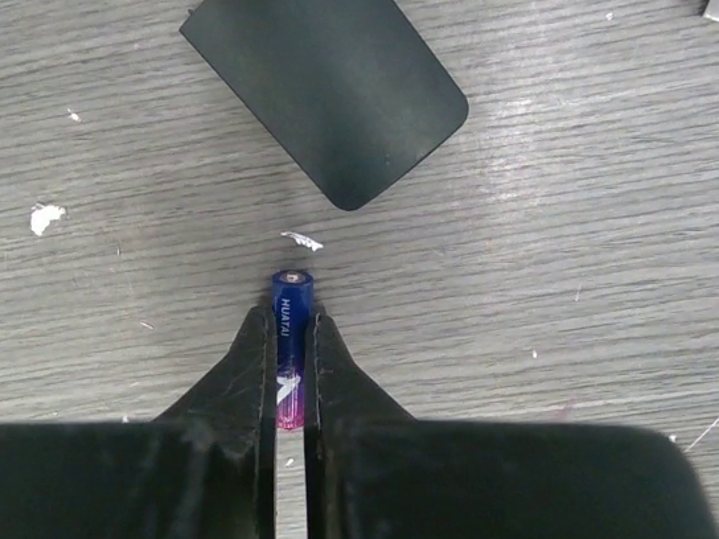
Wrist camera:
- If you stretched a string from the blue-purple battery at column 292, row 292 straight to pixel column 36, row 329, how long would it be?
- 7.3 centimeters
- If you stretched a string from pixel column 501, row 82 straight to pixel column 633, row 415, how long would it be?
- 10.3 centimeters
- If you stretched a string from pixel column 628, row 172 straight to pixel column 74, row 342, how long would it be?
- 14.8 centimeters
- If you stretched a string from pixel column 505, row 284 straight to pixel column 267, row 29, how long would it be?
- 8.5 centimeters
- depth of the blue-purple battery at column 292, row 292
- 13.7 centimeters
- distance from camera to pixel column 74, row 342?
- 14.9 centimeters
